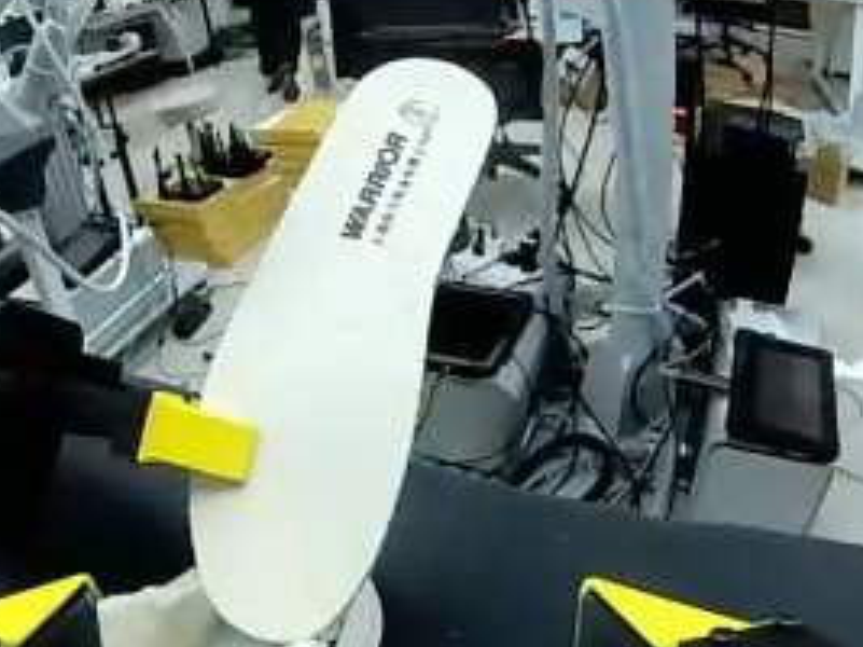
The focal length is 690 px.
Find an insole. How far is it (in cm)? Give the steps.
Pixel: (318, 363)
Edge pixels: (235, 320), (423, 369)
Size in the image = sqrt((423 - 235)^2 + (369 - 320)^2) = 194 px
Physical size: about 7.5 cm
Depth = focal length * physical size / size in the image = 690 * 7.5 / 194 = 26.7 cm
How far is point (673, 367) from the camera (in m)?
1.108
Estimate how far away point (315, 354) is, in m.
0.250
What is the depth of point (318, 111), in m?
2.914
